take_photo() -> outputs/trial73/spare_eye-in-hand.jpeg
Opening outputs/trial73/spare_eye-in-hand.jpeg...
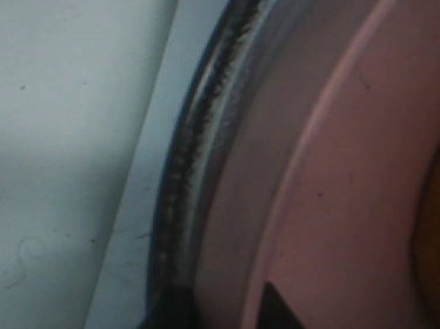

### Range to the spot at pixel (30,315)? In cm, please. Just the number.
18.3

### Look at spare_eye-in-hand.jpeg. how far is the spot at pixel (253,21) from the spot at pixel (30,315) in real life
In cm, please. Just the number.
12.5

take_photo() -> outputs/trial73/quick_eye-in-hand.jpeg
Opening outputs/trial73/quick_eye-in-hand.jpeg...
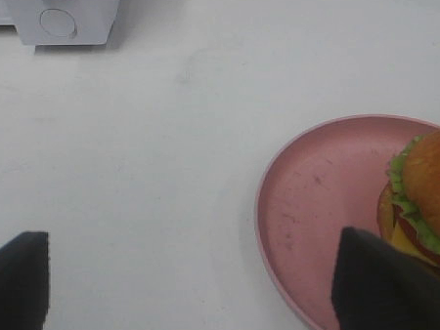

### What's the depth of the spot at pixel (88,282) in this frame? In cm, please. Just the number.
36.7

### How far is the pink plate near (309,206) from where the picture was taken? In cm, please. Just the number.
39.4

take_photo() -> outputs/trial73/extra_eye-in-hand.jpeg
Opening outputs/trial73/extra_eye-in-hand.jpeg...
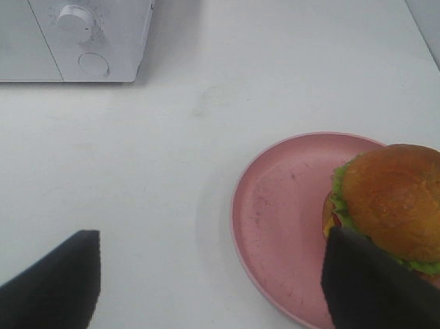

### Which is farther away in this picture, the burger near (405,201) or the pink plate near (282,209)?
pink plate

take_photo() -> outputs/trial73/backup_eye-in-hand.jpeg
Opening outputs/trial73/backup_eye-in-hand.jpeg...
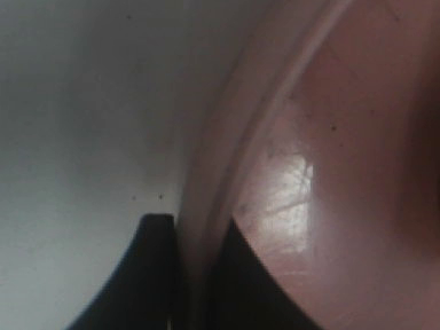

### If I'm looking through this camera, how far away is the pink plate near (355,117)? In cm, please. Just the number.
14.2

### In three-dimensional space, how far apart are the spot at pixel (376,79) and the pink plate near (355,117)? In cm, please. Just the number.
1.0

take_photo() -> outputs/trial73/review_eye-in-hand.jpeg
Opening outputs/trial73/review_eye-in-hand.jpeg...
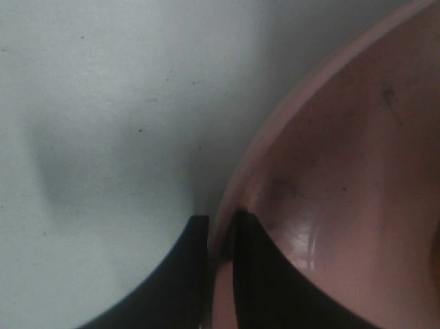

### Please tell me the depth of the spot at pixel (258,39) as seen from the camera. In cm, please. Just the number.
10.9

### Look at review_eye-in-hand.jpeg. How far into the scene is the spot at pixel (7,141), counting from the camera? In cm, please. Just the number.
11.3

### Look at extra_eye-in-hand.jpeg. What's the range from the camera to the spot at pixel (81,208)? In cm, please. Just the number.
40.8

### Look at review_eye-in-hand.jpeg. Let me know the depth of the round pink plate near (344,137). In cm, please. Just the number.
11.6

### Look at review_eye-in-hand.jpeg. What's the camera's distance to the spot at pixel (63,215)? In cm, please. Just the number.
12.4

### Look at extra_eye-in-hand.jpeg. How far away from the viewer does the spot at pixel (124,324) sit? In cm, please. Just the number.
34.0

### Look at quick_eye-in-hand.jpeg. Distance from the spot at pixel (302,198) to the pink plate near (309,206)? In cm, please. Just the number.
0.8

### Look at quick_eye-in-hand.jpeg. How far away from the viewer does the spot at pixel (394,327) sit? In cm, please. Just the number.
9.6

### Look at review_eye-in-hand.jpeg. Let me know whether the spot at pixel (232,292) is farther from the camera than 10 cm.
yep

